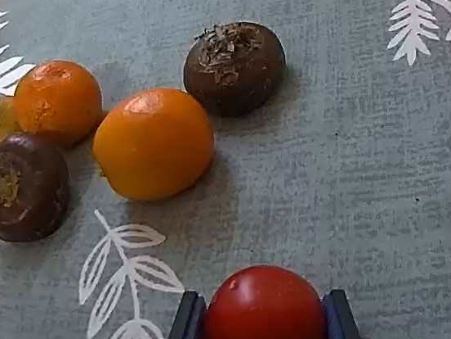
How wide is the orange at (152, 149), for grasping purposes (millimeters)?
40 mm.
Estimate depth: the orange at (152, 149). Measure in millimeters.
159 mm.
